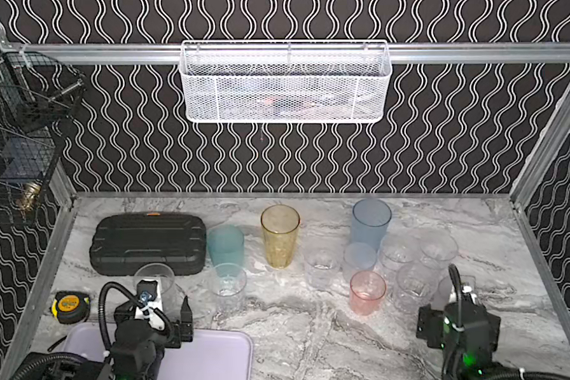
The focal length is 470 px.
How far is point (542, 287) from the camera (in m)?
1.059
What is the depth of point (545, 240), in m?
1.156
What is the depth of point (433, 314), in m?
0.850
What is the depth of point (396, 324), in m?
0.998
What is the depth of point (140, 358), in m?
0.728
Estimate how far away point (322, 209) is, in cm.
120.1
